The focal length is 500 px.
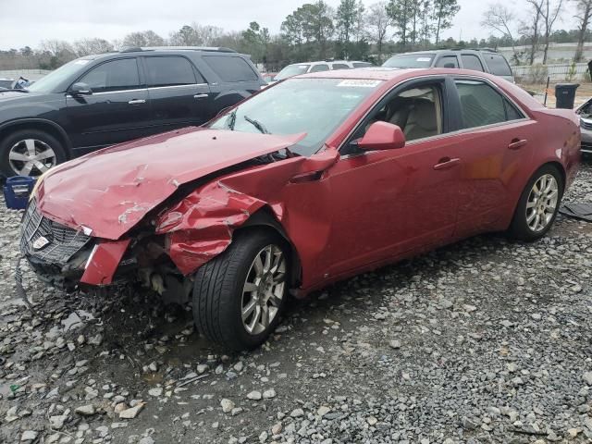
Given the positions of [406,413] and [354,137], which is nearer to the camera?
[406,413]

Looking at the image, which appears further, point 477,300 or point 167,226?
point 477,300

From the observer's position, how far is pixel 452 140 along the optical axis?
3850 millimetres

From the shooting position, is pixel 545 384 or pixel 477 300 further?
pixel 477 300

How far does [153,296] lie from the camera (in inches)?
135

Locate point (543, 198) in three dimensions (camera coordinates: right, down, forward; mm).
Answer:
(2320, -221, 4727)

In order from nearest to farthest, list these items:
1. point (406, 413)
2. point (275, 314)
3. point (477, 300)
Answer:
point (406, 413)
point (275, 314)
point (477, 300)

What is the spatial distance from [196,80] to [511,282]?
584cm

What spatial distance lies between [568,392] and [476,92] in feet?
8.19

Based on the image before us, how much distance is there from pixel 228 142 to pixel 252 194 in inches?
22.7

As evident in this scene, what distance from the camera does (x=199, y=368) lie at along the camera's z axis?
2.85 metres

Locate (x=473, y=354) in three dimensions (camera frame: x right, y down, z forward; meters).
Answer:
(1.05, 0.79, 2.99)

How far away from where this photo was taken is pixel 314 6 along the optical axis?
169ft

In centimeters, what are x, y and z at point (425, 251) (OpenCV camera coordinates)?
(101, 23, 393)

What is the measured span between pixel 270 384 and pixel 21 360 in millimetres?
1487

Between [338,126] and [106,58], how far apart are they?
17.1 ft

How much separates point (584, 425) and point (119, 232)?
8.04 ft

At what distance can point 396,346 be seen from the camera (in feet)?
10.1

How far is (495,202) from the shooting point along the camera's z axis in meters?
4.26

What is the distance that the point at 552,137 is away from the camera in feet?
15.0

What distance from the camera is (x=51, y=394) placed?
265 cm

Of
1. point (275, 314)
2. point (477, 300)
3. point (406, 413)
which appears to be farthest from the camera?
point (477, 300)

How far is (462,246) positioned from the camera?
15.4 ft
